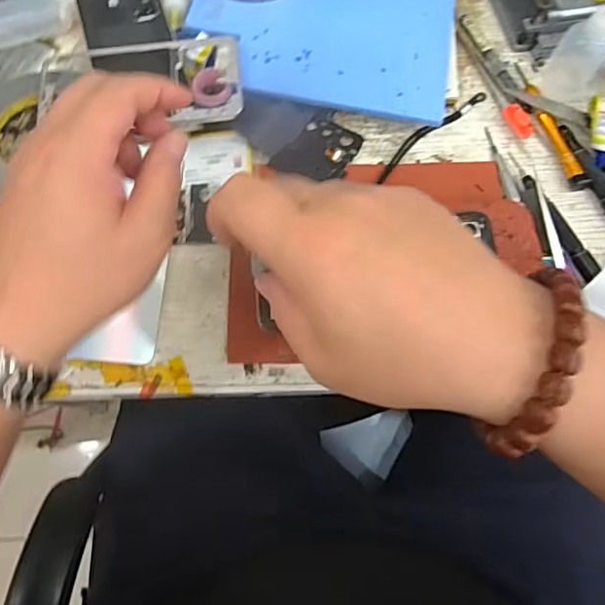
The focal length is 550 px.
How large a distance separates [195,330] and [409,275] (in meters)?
0.207

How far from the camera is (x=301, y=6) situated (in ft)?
1.410

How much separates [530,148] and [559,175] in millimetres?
31

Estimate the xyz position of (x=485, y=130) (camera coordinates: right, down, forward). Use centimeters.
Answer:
(14.8, -14.2, 43.5)

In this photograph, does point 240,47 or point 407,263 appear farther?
point 240,47

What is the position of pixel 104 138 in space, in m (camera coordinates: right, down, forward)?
(-0.090, -0.075, 0.234)

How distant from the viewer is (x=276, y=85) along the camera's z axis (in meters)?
0.409

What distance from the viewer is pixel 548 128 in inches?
16.96

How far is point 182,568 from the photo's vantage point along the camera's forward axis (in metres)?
0.471

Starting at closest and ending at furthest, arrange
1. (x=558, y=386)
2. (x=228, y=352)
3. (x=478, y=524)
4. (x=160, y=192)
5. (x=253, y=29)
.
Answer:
(x=558, y=386)
(x=160, y=192)
(x=228, y=352)
(x=253, y=29)
(x=478, y=524)

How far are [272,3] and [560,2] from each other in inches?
9.38

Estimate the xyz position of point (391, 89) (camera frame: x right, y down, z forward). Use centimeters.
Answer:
(7.0, -17.0, 41.2)

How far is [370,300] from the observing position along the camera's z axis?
0.220 m

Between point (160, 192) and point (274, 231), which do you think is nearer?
point (274, 231)

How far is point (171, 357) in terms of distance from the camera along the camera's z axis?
0.382 metres

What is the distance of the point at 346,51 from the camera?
0.421 meters

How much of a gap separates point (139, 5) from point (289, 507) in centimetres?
44.1

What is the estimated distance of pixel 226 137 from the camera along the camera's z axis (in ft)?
1.355

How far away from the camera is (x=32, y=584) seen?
46.8 cm

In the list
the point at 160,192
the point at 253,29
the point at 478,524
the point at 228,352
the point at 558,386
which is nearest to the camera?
the point at 558,386

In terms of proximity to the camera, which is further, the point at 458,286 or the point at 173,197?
the point at 173,197

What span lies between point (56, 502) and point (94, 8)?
16.59 inches

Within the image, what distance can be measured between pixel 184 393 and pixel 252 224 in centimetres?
18.6
